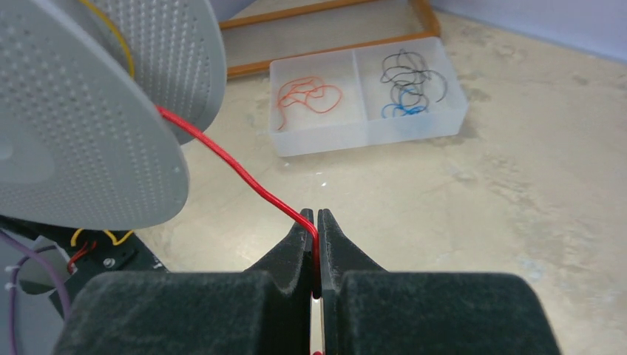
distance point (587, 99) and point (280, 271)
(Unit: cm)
Roughly 62.0 centimeters in a straight line.
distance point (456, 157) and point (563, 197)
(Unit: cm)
Roughly 14.2 centimeters in a straight line.
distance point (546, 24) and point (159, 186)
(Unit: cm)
Roughly 72.3 centimeters in a straight line.
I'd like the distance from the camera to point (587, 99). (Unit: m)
Close to 0.497 meters.
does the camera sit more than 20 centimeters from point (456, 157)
yes
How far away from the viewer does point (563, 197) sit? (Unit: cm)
41.8 centimeters.
